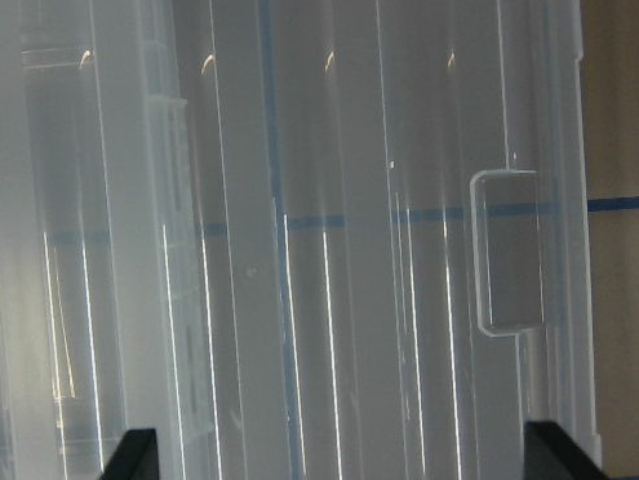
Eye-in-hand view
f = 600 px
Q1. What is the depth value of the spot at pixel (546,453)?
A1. 13.6 centimeters

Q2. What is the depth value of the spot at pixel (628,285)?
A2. 51.5 centimeters

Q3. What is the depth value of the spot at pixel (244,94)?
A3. 47.9 centimeters

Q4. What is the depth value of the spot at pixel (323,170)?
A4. 48.9 centimeters

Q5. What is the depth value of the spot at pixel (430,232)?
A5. 50.0 centimeters

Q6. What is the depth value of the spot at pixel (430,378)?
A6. 50.9 centimeters

